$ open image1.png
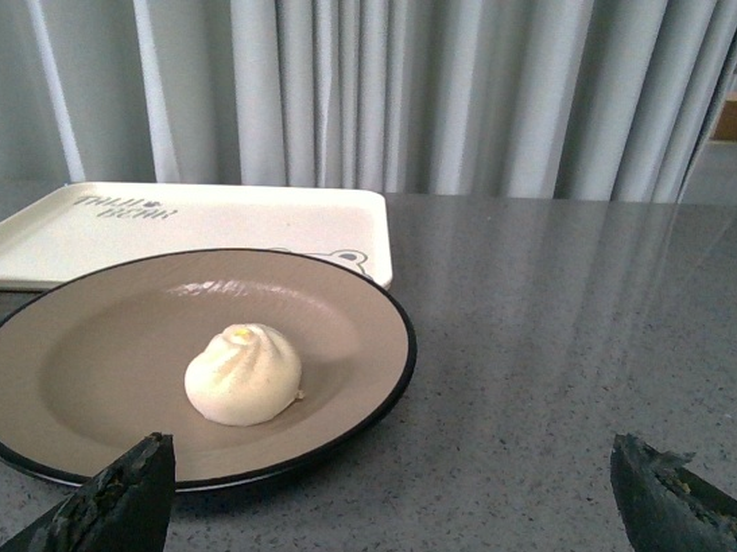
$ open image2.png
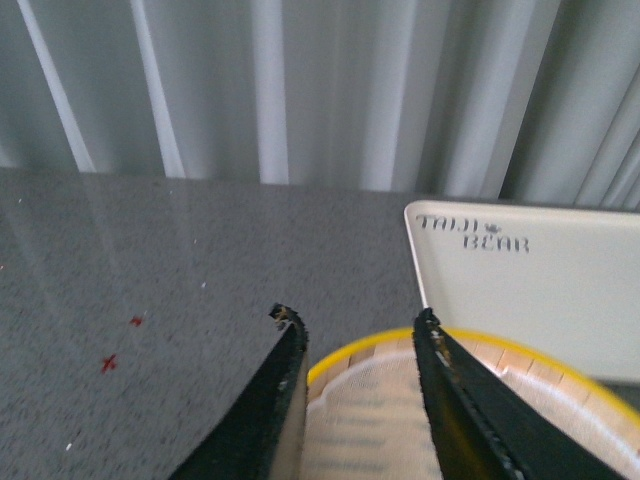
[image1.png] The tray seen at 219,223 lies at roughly 23 inches from the camera.
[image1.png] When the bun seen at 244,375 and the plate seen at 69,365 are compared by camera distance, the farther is the plate.
